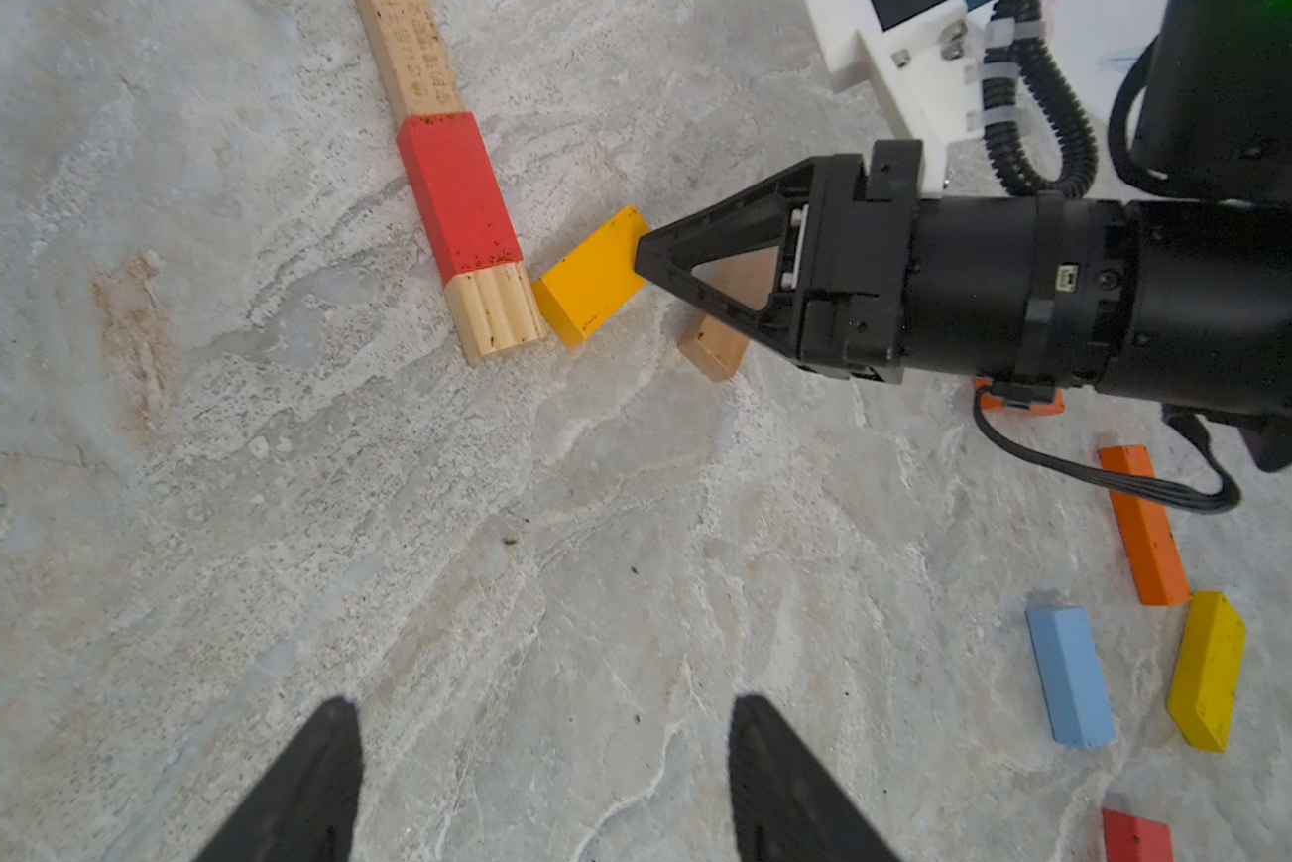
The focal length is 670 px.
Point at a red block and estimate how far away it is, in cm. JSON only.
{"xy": [440, 145], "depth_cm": 25.0}
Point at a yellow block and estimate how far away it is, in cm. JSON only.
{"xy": [1201, 702], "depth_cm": 37.6}
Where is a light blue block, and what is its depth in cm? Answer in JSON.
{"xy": [1062, 628], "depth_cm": 34.1}
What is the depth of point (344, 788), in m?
0.086
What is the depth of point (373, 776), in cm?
20.1
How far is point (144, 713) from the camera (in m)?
0.181
